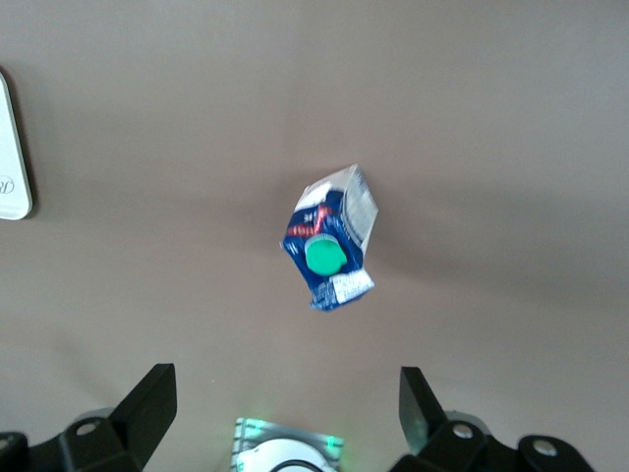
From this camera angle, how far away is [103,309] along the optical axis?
2.044 ft

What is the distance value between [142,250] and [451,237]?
45.1 centimetres

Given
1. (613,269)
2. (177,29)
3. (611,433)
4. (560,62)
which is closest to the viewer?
(560,62)

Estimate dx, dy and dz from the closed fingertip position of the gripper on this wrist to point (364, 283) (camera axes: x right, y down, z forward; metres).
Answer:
(0.051, -0.020, 0.164)

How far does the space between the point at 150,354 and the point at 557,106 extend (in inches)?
27.53

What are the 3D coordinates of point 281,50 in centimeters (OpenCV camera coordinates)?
(-4.2, -22.3, 45.2)

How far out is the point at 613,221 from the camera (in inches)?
19.00

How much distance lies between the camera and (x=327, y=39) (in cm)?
44.2

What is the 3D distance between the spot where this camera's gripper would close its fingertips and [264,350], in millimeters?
477

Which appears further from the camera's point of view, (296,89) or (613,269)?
(613,269)

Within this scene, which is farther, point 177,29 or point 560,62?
point 177,29

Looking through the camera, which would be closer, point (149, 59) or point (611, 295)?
point (149, 59)

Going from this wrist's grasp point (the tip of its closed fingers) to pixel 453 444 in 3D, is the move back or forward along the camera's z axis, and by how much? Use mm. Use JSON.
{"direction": "back", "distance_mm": 65}

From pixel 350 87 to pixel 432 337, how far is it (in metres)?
0.379

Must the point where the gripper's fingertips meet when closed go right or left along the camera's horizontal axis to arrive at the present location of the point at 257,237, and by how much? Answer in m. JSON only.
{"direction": "left", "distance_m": 0.073}

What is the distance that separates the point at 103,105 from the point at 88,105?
0.021 m

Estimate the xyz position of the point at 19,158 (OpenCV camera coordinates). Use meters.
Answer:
(-0.422, -0.111, 0.533)

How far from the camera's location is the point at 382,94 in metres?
0.458

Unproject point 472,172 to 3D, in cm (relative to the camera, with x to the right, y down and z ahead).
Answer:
(19.6, -8.2, 47.9)

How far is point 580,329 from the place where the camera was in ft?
1.781

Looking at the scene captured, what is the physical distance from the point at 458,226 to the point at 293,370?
34.7cm

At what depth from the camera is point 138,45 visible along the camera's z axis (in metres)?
0.467

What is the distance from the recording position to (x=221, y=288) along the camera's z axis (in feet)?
1.913

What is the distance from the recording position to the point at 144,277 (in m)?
0.591

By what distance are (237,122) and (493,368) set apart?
1.711 feet

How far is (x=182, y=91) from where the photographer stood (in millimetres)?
482

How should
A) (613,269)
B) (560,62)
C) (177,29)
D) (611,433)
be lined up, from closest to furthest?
(560,62) < (177,29) < (613,269) < (611,433)
